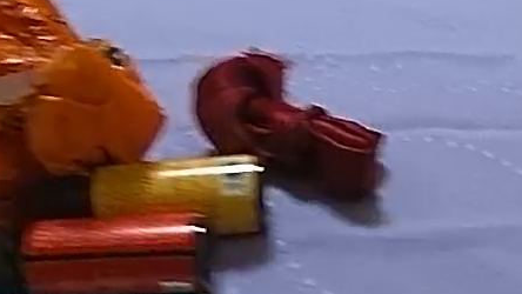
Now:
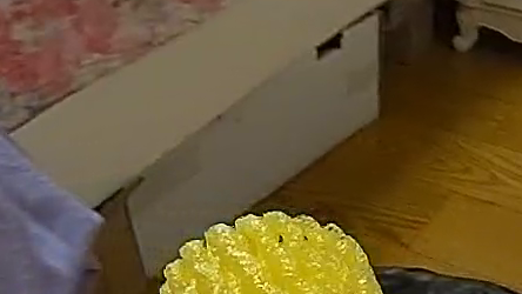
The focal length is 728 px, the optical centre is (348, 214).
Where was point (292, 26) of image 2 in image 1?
out of view
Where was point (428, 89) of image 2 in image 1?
out of view
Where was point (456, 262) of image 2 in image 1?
out of view
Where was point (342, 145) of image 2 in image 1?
out of view
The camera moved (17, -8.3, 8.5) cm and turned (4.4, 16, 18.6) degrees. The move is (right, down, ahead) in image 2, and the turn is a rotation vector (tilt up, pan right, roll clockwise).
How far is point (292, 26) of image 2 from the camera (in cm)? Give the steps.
Same point in image 1: out of view, so can't triangulate
Depth ≈ 118.3 cm
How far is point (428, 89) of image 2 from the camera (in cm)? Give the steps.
Same point in image 1: out of view, so can't triangulate
Depth ≈ 162.6 cm
